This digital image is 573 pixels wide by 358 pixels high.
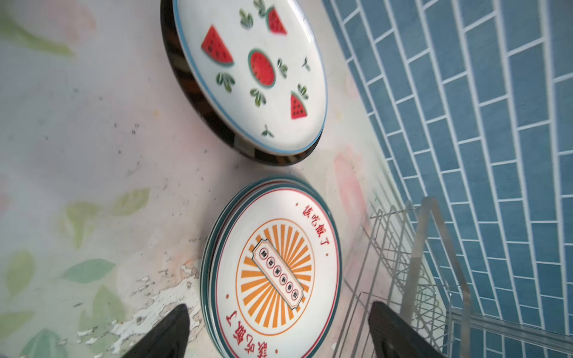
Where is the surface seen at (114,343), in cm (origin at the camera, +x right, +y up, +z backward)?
(-12.3, -10.3, -14.9)

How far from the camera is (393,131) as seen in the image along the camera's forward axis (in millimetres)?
479

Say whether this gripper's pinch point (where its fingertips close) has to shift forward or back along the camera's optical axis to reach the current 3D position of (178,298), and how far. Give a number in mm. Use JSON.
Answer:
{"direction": "forward", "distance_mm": 86}

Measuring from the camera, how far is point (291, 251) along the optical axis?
242 mm

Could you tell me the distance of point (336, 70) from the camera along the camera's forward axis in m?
0.391

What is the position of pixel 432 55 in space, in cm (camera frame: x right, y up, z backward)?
(27.8, 23.8, -36.4)

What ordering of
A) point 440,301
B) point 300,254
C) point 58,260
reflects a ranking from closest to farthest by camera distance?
point 58,260 < point 300,254 < point 440,301

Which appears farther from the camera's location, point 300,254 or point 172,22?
point 300,254

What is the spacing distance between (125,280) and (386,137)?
55.2cm

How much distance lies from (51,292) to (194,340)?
0.366 feet

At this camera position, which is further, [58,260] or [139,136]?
[139,136]

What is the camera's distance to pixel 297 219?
248 mm

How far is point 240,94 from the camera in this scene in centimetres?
20.6

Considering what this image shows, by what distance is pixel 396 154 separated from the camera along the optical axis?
0.508 metres

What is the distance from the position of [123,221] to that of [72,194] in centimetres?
3.6

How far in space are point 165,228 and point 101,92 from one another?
11.4cm

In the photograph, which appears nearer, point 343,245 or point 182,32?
point 182,32

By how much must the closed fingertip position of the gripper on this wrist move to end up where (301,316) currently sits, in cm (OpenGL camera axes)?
(2.8, -8.3, -14.5)

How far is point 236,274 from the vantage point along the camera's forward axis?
0.622 ft

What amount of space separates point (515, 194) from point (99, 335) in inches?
27.17

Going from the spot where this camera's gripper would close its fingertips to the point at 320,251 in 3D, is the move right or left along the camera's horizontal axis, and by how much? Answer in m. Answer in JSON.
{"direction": "right", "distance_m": 0.056}

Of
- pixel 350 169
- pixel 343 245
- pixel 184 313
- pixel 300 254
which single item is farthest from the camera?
pixel 350 169

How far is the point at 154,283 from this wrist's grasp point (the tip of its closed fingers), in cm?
13.1

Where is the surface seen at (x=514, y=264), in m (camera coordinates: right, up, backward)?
(0.599, -0.160, -0.507)

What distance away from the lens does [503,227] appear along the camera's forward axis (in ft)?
1.545

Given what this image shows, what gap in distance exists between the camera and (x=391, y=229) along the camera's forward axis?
48.3 centimetres

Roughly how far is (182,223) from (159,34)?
0.558 feet
